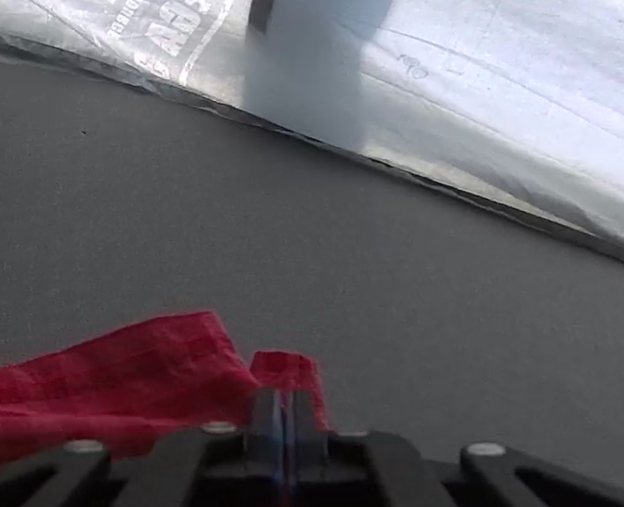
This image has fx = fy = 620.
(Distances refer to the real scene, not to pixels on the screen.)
[INFO] direct distance point (218, 494)–point (38, 209): 255 mm
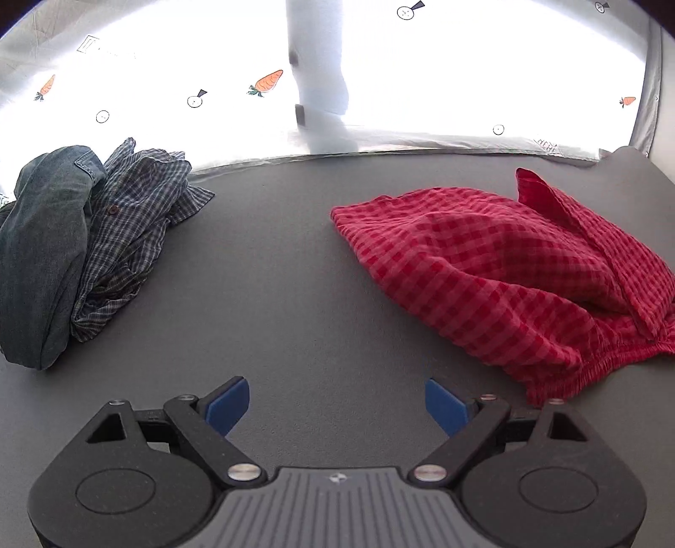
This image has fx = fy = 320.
[INFO] direct distance point (244, 321)–point (502, 98): 624 mm
